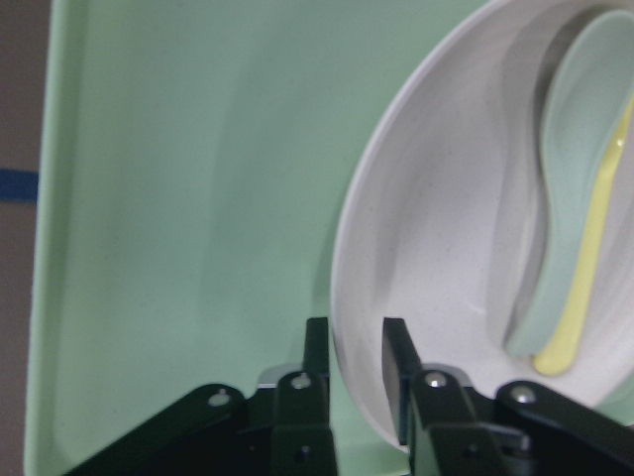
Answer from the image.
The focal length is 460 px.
Prompt: Could you work out how far sideways the hand has to go to line up with the plate at column 439, row 248? No need to be exact.
Response: Right: 33 millimeters

Prompt: how much further forward from the gripper tips to the plate at column 439, row 248
No need to be exact.
Response: Approx. 32 millimeters

Prompt: In the tool frame, what's the up/down move from the current aim to the plate at column 439, row 248? No need to be exact.
Response: Up: 28 millimeters

